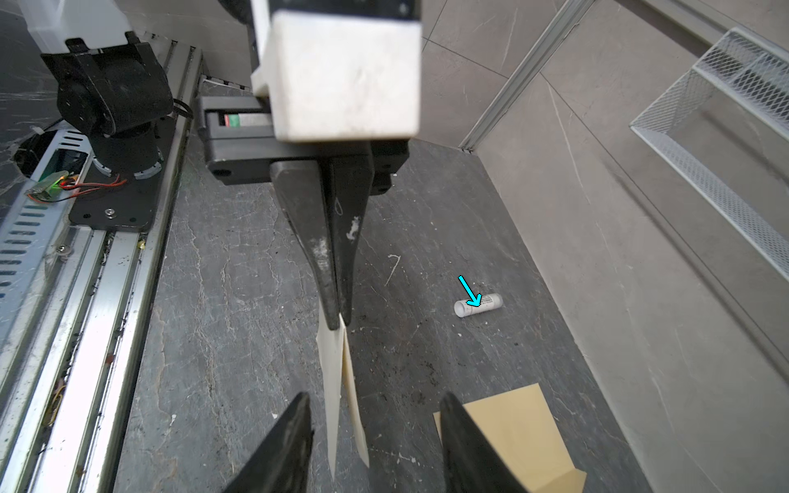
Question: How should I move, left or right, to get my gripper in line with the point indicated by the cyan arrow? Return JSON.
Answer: {"value": "right"}

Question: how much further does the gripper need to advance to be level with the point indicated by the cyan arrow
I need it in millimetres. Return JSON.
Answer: {"value_mm": 309}

